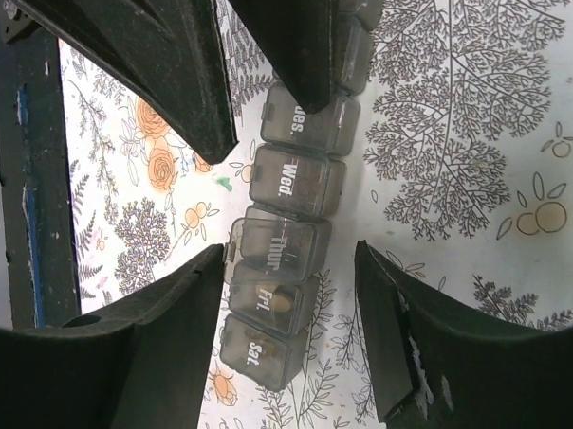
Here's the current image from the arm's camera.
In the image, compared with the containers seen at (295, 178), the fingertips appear lower.
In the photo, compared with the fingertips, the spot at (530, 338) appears lower.
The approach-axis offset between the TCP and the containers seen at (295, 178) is 3 cm.
